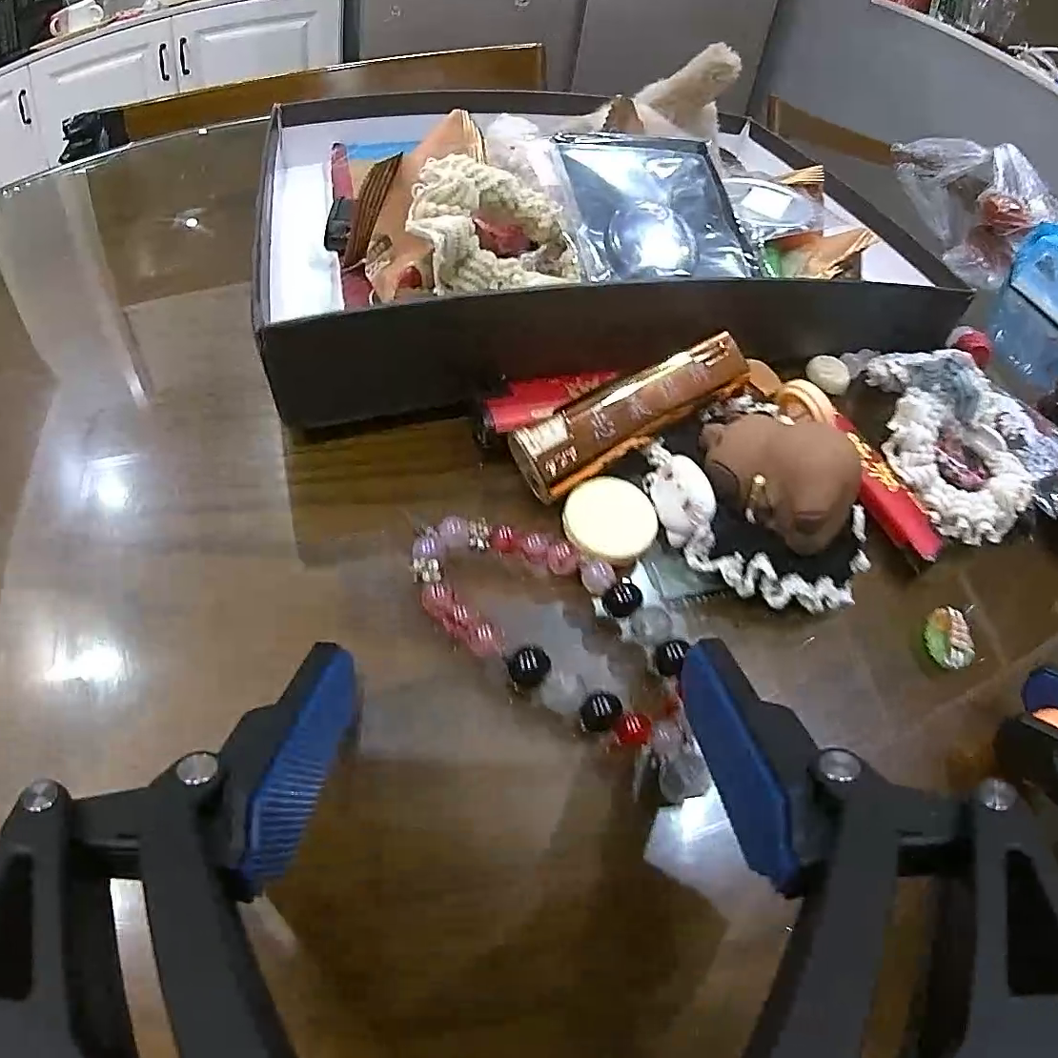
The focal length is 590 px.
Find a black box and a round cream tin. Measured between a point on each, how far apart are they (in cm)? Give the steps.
Black box: pixel (602, 333), depth ≈ 16.8 cm
Round cream tin: pixel (612, 516), depth ≈ 15.1 cm
Difference across the image ≈ 5.4 cm
Depth difference = 16.8 − 15.1 = 1.7 cm
Straight-line distance = √(difference across the image² + depth difference²) = √(5.4² + 1.7²) = 5.7 cm
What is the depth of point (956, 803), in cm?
6.1
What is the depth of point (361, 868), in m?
0.10
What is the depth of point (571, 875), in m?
0.11
